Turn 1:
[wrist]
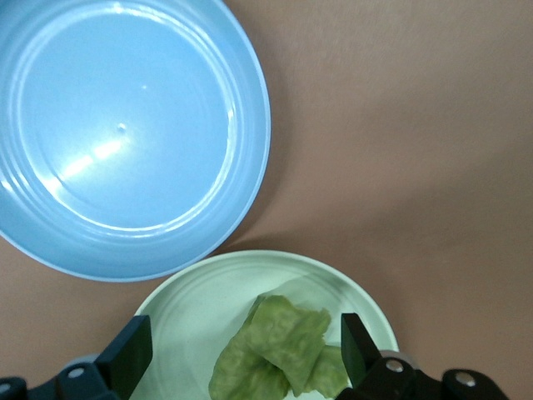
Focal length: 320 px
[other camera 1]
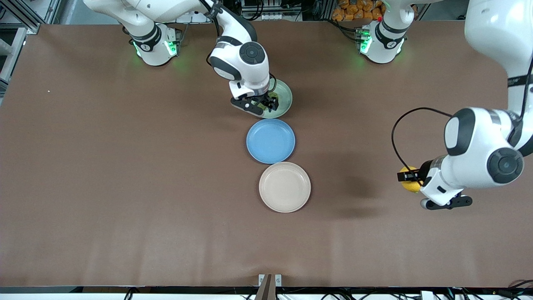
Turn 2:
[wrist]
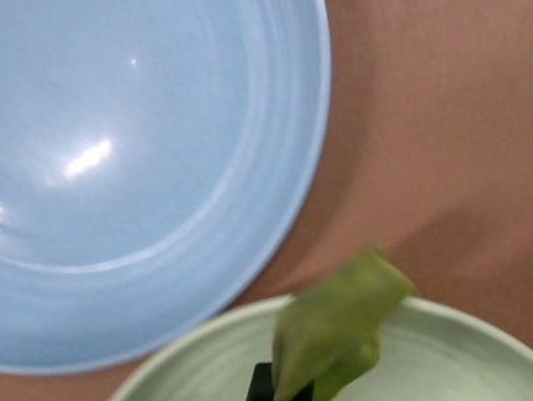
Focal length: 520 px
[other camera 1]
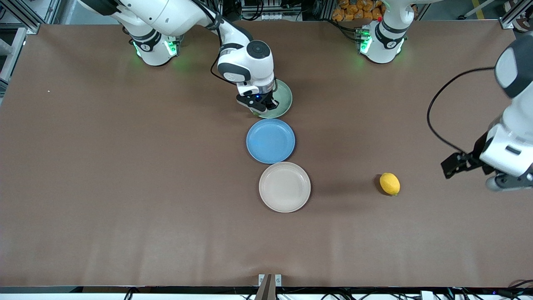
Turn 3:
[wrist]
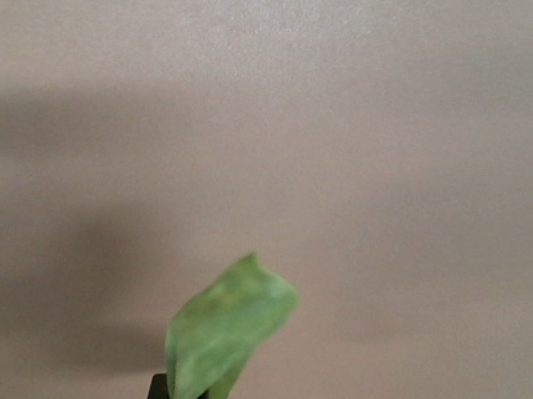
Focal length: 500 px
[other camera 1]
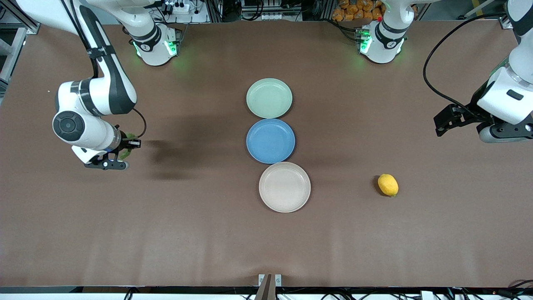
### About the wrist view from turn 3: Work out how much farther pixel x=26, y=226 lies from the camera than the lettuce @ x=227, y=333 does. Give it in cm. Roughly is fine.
11

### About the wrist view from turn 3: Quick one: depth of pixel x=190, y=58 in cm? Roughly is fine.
23

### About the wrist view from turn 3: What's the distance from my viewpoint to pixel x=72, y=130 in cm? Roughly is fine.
23

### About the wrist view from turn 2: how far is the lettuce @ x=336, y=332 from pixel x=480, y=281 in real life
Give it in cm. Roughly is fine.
7

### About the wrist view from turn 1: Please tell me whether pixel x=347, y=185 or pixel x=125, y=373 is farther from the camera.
pixel x=347, y=185

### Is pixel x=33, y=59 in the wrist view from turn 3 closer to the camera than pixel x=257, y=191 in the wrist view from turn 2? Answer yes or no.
No

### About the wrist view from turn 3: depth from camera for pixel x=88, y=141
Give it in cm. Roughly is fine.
23

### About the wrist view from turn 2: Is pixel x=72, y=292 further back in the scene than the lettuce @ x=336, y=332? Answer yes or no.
Yes

